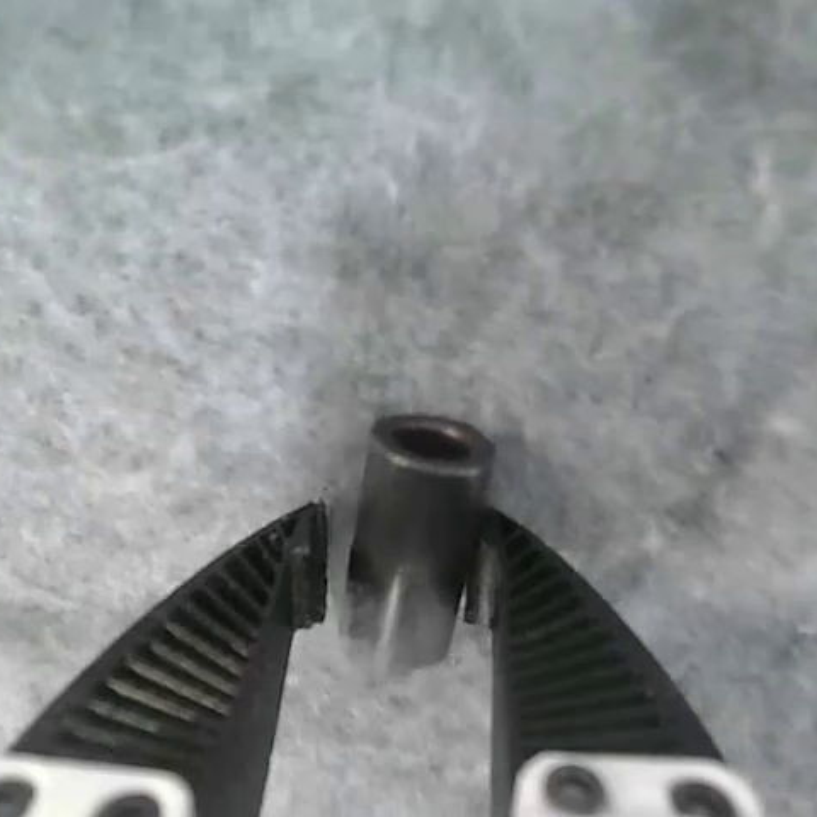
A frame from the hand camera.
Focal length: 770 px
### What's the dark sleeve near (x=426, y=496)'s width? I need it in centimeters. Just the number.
1.9

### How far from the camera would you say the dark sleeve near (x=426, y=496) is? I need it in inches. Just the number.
4.2

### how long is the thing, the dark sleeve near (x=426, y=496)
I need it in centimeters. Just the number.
4.1

